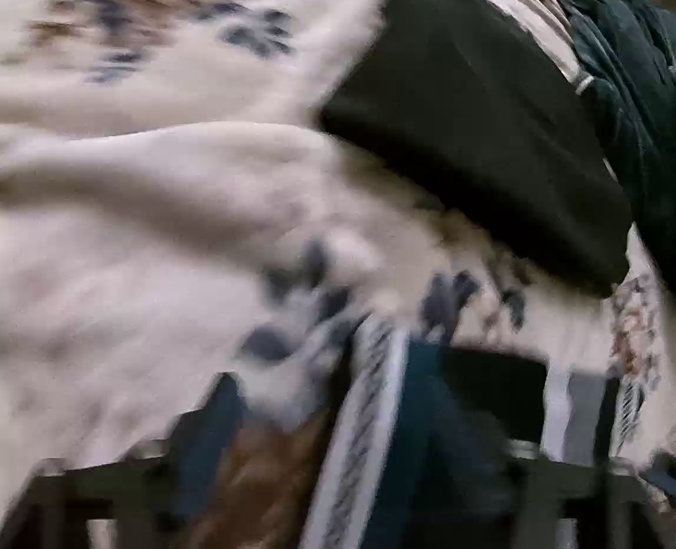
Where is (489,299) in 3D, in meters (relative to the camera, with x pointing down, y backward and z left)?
(0.016, -0.223, -0.100)

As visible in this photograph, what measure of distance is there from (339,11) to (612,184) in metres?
0.315

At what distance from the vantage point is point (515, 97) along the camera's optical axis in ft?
0.785

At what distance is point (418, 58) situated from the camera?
8.22 inches

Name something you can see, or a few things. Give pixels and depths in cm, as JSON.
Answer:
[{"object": "folded black garment", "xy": [472, 118], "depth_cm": 20.9}, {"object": "small garment", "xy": [407, 448], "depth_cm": 12.9}, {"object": "blanket", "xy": [94, 236], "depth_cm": 13.3}]

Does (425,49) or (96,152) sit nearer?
(96,152)

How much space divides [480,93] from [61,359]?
11.55 inches

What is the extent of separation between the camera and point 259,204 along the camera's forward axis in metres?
0.165

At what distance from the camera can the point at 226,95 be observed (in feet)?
0.568

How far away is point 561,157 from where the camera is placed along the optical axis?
0.830 feet

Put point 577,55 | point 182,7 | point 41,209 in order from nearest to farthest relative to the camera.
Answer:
point 41,209, point 182,7, point 577,55

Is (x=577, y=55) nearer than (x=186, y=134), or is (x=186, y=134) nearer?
(x=186, y=134)

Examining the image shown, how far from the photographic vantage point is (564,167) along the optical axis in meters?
0.250

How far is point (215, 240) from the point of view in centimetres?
15.7

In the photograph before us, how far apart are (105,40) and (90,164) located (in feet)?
0.330

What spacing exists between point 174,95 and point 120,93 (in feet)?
0.106

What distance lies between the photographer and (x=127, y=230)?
14.0cm

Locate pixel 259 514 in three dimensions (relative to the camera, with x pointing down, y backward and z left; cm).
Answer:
(10.9, -13.5, 3.6)
